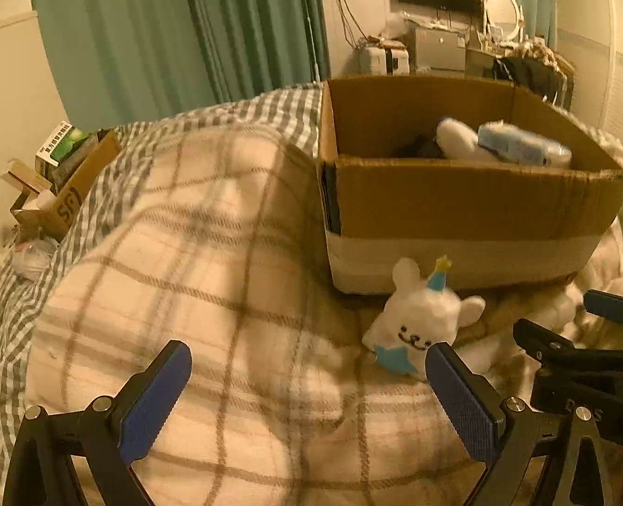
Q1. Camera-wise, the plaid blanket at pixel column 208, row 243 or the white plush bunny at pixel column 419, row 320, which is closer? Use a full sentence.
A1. In the depth comparison of the plaid blanket at pixel column 208, row 243 and the white plush bunny at pixel column 419, row 320, the closer one is the white plush bunny.

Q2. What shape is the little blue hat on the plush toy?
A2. It is cone-shaped, like a small party hat.

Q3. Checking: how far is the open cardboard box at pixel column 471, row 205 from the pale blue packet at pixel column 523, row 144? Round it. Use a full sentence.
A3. The open cardboard box at pixel column 471, row 205 and the pale blue packet at pixel column 523, row 144 sit about 11 cm from each other.

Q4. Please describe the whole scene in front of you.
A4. I'm looking at a bed covered with a beige plaid blanket over checkered bedding, with a small white plush toy sitting in front of an open cardboard box. Another box full of items is on the left, and green curtains hang behind the bed. My black gripper jaws are visible at the bottom, and the far side of the room is cluttered with various items.

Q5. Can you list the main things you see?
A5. Cardboard boxes, white plush toy, plaid blanket, checkered bedding, green curtains, gripper jaws

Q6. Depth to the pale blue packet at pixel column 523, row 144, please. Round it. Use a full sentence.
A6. From the viewpoint of this photo, the pale blue packet at pixel column 523, row 144 is 16 cm away.

